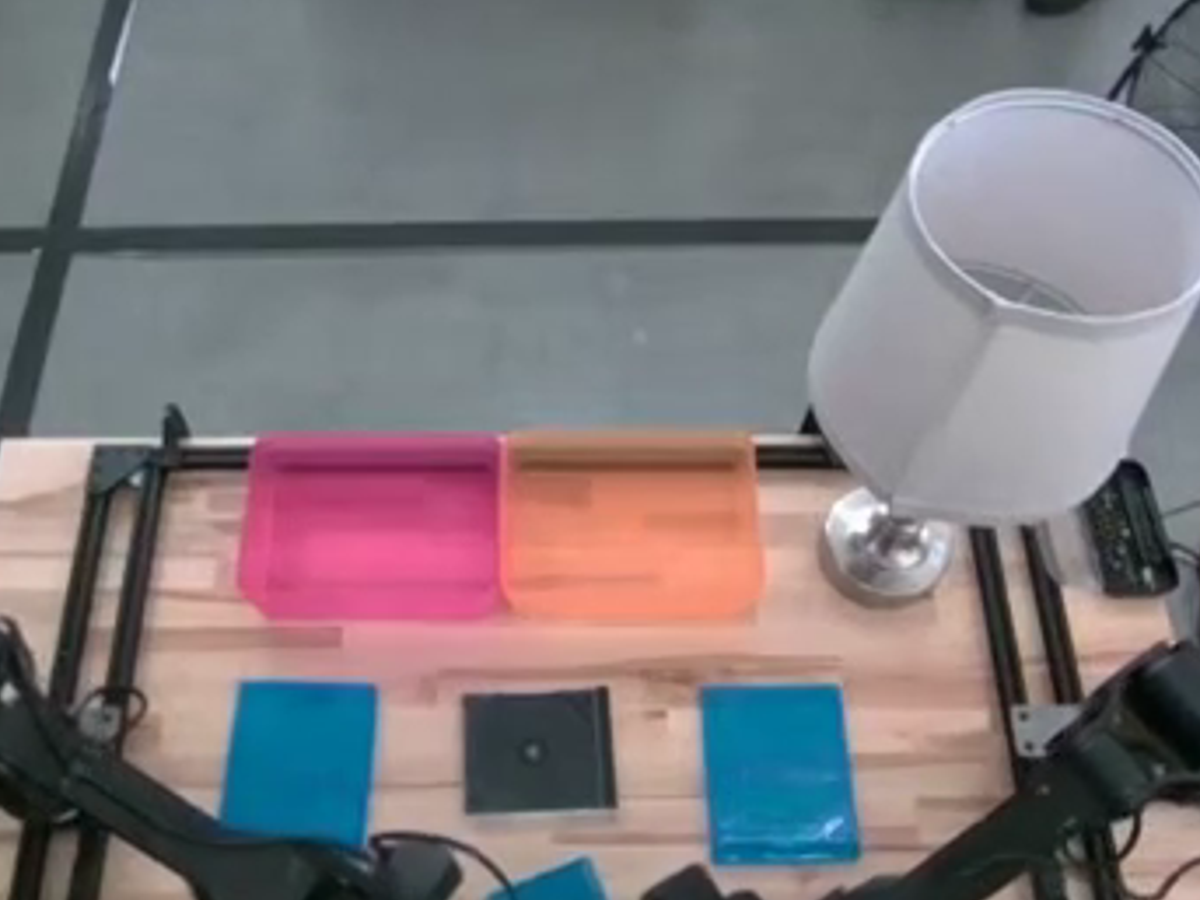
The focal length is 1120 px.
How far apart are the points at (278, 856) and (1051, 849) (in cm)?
46.3
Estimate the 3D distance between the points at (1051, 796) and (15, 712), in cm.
60.1
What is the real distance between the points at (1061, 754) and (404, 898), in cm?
45.5
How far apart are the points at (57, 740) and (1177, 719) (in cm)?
66.1
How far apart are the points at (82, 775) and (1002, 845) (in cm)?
54.2
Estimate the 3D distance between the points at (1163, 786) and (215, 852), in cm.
55.8
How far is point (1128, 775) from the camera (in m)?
0.627
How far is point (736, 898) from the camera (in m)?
0.867
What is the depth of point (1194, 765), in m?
0.661
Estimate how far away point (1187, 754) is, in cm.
66.2
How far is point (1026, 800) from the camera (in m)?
0.649
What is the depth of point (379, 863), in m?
0.847
